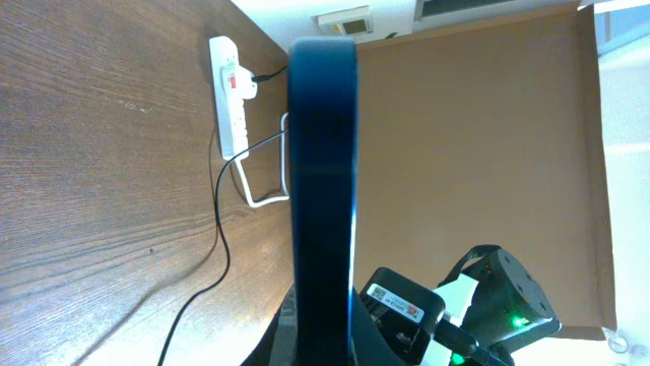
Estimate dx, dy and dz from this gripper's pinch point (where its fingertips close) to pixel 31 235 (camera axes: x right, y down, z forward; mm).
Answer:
(-233, 7, 165)

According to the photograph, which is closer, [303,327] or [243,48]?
[303,327]

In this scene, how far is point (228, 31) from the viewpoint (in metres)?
0.619

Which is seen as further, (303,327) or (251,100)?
(251,100)

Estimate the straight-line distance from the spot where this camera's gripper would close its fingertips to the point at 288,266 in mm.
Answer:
755

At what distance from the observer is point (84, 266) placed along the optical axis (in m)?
0.301

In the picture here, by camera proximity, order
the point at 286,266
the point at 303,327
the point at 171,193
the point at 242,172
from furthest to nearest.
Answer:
1. the point at 286,266
2. the point at 242,172
3. the point at 171,193
4. the point at 303,327

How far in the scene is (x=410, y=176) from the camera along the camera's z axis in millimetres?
943

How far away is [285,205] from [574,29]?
86.4cm

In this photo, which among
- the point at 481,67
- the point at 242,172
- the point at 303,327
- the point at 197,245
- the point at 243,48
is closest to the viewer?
the point at 303,327

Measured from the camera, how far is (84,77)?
31.9 centimetres

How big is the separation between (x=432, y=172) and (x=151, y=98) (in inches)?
29.02

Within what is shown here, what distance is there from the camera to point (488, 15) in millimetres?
881

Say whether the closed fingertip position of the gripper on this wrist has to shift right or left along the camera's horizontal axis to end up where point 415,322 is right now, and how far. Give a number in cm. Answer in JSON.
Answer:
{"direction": "right", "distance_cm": 4.7}

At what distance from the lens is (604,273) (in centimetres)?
83.7

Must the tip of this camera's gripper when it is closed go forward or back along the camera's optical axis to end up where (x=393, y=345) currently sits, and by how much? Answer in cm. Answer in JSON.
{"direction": "forward", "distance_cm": 9.3}

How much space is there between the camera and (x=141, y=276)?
365 mm

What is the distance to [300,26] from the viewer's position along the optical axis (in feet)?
2.629

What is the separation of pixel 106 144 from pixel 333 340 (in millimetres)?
359

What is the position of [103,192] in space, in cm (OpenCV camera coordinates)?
(-22.3, 0.9, 32.7)

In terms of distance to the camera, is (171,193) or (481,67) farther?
(481,67)

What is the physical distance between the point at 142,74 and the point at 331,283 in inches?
16.80

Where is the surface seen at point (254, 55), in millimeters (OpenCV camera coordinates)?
(-159, -285, 733)

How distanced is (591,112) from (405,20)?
525 millimetres

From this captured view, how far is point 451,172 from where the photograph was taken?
3.008 ft

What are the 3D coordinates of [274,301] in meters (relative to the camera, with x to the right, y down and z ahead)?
(-0.112, 0.257, 0.720)

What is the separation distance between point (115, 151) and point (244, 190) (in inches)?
11.46
